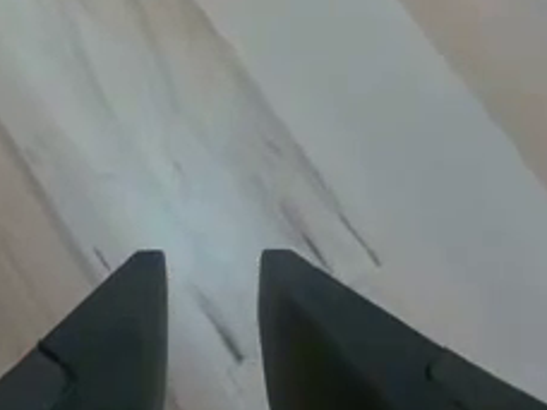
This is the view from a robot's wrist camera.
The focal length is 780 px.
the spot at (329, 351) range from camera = 3.1 in
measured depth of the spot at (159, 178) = 6.7 in
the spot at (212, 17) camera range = 7.2 in
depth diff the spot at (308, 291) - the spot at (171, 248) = -2.8 in
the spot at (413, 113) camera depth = 7.4 in
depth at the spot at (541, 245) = 7.4 in
